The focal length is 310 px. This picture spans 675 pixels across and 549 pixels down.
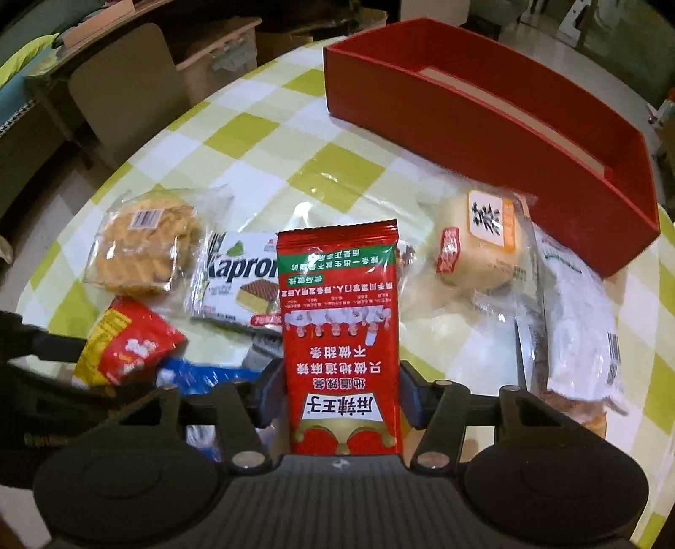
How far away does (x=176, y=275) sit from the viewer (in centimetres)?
17.5

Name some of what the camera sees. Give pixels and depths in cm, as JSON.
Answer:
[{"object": "white plastic-wrapped packet", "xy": [578, 313], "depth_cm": 13.5}, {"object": "checked table", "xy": [262, 139], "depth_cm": 24.5}, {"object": "long red snack packet", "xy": [340, 321], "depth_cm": 12.9}, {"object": "chair", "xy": [127, 89], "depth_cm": 21.6}, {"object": "red open box", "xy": [506, 123], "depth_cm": 15.6}, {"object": "wrapped bun", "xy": [485, 245], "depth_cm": 15.2}]

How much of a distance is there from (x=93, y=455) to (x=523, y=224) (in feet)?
0.69

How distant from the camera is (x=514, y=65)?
0.23 meters

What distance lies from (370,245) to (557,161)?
14.0cm

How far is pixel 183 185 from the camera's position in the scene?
0.23m

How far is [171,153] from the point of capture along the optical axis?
249 mm

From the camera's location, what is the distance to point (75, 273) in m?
0.20

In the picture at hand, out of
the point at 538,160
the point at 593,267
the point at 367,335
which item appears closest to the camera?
the point at 367,335

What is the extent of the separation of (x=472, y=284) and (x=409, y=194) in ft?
0.29

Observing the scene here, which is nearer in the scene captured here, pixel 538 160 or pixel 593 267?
pixel 538 160

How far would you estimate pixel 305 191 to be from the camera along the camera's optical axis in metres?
0.22

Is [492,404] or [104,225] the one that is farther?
[104,225]

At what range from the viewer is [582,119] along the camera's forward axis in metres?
0.22

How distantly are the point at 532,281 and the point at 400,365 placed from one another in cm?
10.9

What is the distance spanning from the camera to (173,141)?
0.843ft

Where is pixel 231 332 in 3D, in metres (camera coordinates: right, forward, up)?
(-0.064, 0.179, -0.023)

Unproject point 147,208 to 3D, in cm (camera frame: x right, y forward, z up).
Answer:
(-13.7, 18.9, 6.1)
